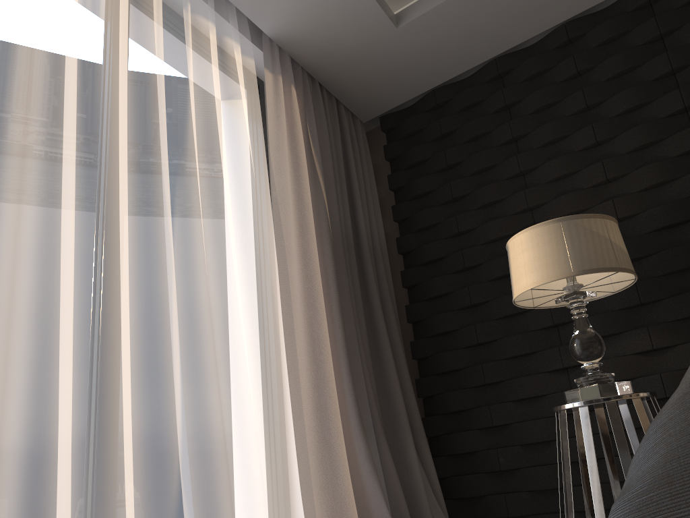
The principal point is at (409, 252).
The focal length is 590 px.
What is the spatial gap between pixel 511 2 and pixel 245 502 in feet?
8.07

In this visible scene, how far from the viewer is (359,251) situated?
3.14m

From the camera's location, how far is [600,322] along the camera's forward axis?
263 centimetres

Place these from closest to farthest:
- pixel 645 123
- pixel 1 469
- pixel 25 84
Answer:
pixel 1 469 → pixel 25 84 → pixel 645 123

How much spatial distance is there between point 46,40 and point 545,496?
254 centimetres

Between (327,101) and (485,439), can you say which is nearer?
(485,439)

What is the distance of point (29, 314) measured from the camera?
1.46 m

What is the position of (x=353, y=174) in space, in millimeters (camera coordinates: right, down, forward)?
(-314, -435, 3278)

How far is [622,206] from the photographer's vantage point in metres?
2.68

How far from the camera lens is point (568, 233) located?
209 centimetres

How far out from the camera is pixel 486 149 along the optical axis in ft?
10.3

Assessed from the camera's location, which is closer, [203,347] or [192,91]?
[203,347]

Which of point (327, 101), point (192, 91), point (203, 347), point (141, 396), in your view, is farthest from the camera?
point (327, 101)

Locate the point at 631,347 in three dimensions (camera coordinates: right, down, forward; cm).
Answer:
(95, 40, 255)

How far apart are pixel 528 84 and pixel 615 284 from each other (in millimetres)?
1280

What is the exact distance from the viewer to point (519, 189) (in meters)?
3.03

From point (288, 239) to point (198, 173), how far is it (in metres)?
0.53

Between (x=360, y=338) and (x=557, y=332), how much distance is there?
3.04 feet

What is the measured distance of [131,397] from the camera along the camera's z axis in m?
1.62

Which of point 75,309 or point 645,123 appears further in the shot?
point 645,123

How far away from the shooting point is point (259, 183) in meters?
2.56

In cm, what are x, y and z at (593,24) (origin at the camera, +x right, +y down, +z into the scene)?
(92, -115, 298)

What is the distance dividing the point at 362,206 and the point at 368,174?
244mm
